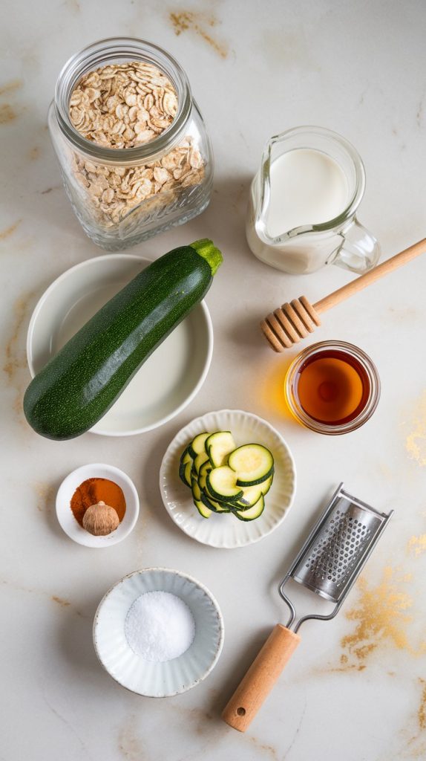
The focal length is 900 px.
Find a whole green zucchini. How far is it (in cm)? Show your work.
Location: (118, 342)
Endpoints: (34, 430), (211, 243)
Size in the image = sqrt((211 - 34)**2 + (430 - 243)**2) = 257 px
Real size ~ 18.7 cm
Depth = focal length * real size / size in the image = 900 * 18.7 / 257 = 65.5 cm
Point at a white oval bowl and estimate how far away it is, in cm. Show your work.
Location: (154, 374)
Endpoints: (51, 284), (191, 400)
Size in the image = sqrt((191 - 51)**2 + (400 - 284)**2) = 182 px
Real size ~ 14.1 cm
Depth = focal length * real size / size in the image = 900 * 14.1 / 182 = 69.7 cm
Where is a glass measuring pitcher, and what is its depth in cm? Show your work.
Location: (312, 203)
Endpoints: (297, 128), (319, 267)
Size in the image = sqrt((319 - 297)**2 + (267 - 128)**2) = 141 px
Real size ~ 10.4 cm
Depth = focal length * real size / size in the image = 900 * 10.4 / 141 = 66.4 cm
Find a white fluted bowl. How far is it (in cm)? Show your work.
Location: (228, 522)
Endpoints: (196, 539), (263, 420)
Size in the image = sqrt((263 - 196)**2 + (539 - 420)**2) = 137 px
Real size ~ 10.8 cm
Depth = focal length * real size / size in the image = 900 * 10.8 / 137 = 70.9 cm
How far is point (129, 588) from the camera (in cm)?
69.8
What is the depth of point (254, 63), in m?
0.722
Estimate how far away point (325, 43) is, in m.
0.725
